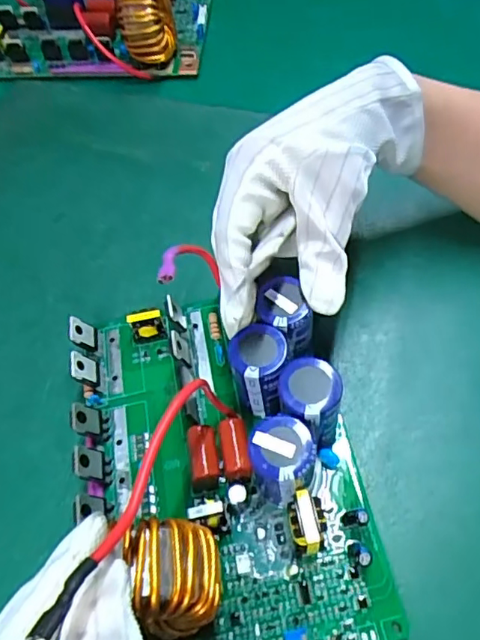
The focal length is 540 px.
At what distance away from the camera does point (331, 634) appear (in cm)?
24.4

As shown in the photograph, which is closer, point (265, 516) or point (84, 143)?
point (265, 516)

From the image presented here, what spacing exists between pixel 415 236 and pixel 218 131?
0.605 feet

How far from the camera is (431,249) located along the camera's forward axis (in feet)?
1.168

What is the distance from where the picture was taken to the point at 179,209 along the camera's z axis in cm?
39.9

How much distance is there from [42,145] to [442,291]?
1.064ft

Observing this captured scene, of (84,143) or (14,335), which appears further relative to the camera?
(84,143)

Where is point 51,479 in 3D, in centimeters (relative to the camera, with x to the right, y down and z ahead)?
(-10.0, 8.5, 29.7)

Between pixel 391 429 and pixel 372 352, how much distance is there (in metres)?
0.048

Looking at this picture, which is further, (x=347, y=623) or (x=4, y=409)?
(x=4, y=409)

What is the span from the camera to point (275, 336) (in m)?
0.267

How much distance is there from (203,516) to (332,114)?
0.671 ft

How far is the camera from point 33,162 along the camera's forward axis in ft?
1.410

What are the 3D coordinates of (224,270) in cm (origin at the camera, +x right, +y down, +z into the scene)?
(-0.8, -2.5, 27.3)

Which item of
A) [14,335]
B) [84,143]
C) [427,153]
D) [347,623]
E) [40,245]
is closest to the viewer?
[347,623]

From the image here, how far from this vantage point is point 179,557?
221mm

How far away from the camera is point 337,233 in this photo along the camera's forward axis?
0.272 meters

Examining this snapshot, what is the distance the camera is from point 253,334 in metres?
0.271

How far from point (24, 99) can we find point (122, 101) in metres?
0.082

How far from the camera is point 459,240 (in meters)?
0.358

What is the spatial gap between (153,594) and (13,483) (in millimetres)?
131

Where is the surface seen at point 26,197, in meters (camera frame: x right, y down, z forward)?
(-0.159, -0.092, 0.414)

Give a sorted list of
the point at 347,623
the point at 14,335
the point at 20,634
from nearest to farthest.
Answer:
the point at 20,634
the point at 347,623
the point at 14,335
